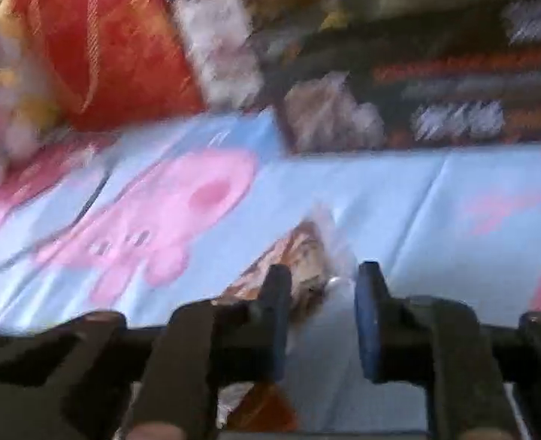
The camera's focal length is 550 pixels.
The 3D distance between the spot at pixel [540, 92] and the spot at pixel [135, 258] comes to twenty-four centimetres.
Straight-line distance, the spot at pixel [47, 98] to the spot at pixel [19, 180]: thirteen centimetres.
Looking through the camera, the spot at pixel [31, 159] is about fifty-nine centimetres away.
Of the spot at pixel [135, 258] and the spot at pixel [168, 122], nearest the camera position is the spot at pixel [135, 258].
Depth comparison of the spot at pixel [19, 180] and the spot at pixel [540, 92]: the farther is the spot at pixel [19, 180].
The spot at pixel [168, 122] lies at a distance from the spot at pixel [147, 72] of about five centimetres.
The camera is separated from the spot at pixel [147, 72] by fifty-two centimetres.
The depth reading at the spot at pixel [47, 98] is sixty-two centimetres.
